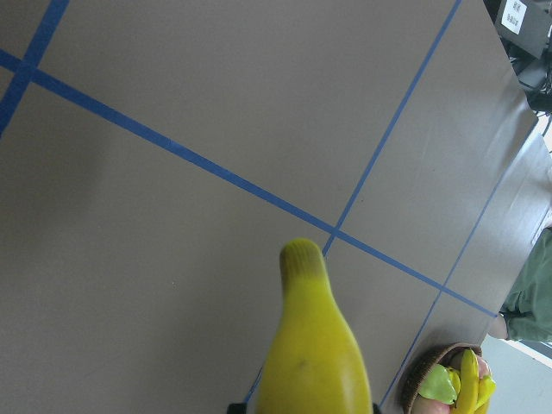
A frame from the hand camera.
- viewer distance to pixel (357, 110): 496 millimetres
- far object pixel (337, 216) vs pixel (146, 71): pixel (337, 216)
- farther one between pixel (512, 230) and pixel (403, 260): pixel (512, 230)
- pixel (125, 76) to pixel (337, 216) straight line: 321 millimetres
